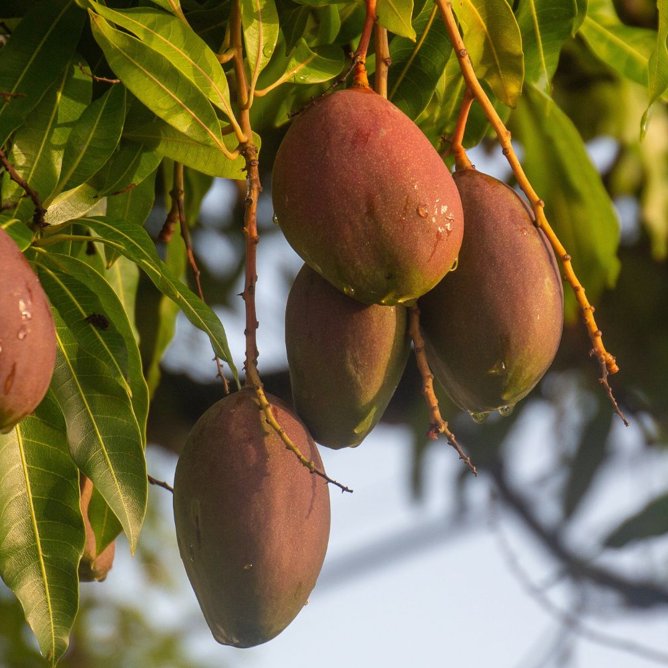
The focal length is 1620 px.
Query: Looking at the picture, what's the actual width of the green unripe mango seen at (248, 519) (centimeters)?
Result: 7.2
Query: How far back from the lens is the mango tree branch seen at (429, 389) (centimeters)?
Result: 78.4
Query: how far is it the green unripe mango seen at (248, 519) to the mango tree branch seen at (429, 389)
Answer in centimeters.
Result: 11.0
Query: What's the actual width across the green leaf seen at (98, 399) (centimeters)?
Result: 4.1
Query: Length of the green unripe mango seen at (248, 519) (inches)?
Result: 4.7
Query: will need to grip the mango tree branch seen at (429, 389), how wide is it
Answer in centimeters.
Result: 0.5
